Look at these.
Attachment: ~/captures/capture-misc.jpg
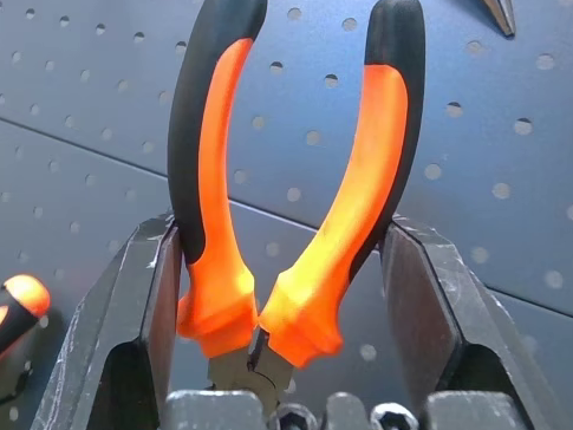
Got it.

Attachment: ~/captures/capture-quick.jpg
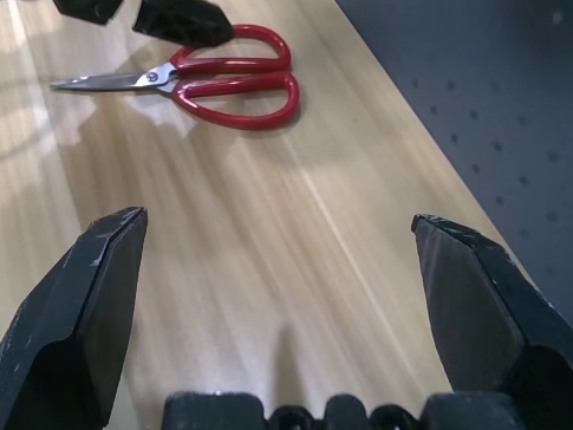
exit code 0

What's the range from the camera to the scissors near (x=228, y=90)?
31.5 cm

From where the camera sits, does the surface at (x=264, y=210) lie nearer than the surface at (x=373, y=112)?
yes

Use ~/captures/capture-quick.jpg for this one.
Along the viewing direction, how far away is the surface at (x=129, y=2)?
34.0 cm

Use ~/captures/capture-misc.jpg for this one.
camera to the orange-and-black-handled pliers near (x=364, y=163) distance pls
12.3 cm

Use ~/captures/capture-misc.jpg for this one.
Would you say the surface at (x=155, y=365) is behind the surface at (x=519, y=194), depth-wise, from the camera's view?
no

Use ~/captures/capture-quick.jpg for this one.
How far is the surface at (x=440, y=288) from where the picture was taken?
11.3 cm

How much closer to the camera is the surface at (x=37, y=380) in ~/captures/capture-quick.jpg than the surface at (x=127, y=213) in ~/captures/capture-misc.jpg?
14.7 cm

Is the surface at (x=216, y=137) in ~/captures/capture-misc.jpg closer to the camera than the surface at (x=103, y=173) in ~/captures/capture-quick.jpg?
yes

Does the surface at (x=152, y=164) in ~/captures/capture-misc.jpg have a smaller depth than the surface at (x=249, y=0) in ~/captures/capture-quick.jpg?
yes

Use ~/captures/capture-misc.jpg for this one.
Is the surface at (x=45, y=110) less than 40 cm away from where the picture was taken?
yes

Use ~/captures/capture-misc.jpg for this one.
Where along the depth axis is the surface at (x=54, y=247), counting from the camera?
22.8 cm

